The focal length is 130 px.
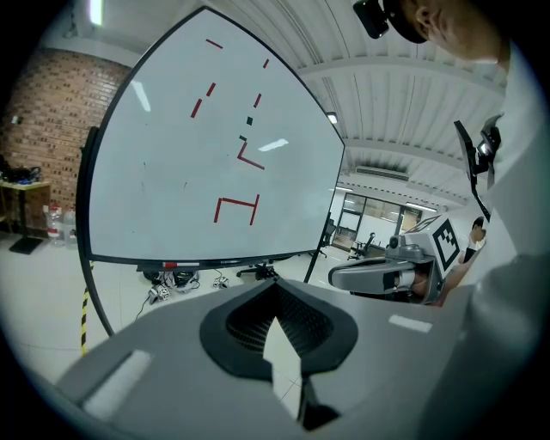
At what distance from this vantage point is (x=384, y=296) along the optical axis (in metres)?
0.139

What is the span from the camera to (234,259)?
480 millimetres

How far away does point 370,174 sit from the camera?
3.014 meters

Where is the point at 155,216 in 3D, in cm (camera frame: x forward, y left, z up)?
(26.9, 31.8, 0.3)

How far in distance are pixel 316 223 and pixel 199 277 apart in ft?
5.044

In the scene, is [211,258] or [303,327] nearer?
[303,327]

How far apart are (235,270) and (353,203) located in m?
5.030

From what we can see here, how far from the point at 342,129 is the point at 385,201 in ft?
12.951

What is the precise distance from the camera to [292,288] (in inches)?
3.60

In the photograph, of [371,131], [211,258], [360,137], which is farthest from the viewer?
[360,137]

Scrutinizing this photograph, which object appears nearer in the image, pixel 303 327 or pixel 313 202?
pixel 303 327

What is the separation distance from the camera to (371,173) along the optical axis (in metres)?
3.001

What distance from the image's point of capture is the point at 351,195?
191.67 inches

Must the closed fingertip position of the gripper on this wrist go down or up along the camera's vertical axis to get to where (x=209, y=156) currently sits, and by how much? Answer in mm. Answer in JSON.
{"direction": "up", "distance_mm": 228}

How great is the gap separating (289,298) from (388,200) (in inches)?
229.01

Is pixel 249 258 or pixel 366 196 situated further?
pixel 366 196

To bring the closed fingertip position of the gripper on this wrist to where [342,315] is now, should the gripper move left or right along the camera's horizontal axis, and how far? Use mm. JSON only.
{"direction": "right", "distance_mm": 23}

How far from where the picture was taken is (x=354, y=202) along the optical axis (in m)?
4.824

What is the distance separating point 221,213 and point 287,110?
1.659ft

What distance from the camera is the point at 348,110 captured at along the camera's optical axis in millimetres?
1582

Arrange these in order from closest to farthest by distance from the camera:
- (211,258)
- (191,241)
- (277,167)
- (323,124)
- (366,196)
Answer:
(191,241) < (211,258) < (277,167) < (323,124) < (366,196)

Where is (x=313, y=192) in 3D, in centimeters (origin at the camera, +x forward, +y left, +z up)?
(74.3, -21.8, 14.5)

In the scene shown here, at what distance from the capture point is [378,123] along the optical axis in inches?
61.13

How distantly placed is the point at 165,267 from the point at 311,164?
76.8 centimetres

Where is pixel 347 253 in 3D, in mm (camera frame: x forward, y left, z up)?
(4747, -2871, -1448)

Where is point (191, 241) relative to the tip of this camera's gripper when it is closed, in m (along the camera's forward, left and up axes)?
(0.242, 0.269, -0.020)

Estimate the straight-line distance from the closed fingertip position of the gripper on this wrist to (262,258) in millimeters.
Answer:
504
